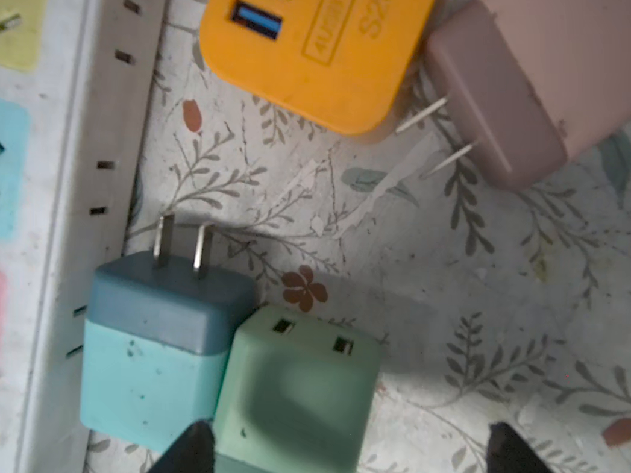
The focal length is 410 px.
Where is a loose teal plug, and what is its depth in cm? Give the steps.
Location: (153, 343)
Opposite edges: (88, 304), (227, 357)
Size in pixels = √((227 − 88)² + (357 − 304)²) = 149 px
Physical size ≈ 4.0 cm
Distance from the camera = focal length × physical size / size in pixels = 410 × 4.0 / 149 = 11.0 cm
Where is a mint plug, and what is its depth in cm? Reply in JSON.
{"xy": [299, 399], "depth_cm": 10.7}
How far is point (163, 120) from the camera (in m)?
0.132
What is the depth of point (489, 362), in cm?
12.4
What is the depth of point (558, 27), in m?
0.088
